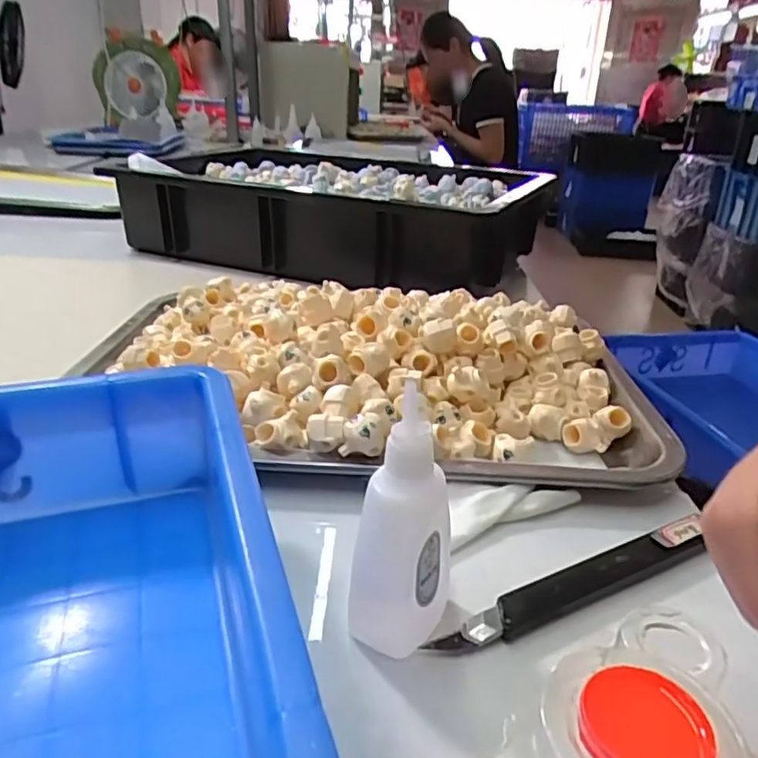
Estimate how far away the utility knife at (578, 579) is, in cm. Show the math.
Edge pixels: (423, 650), (692, 527)
Actual size parallel to the image plane ≈ 11.9 cm
Size in the image = √((692 − 423)² + (650 − 527)²) = 296 px
Focal length ≈ 620 px
Distance = focal length × actual size ÷ size in the image = 620 × 11.9 ÷ 296 = 24.9 cm
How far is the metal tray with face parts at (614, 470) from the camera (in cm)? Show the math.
Edge pixels: (62, 373), (686, 451)
Actual size parallel to the image plane ≈ 40.6 cm
Size in the image = √((686 − 62)² + (451 − 373)²) = 629 px
Distance = focal length × actual size ÷ size in the image = 620 × 40.6 ÷ 629 = 40.0 cm
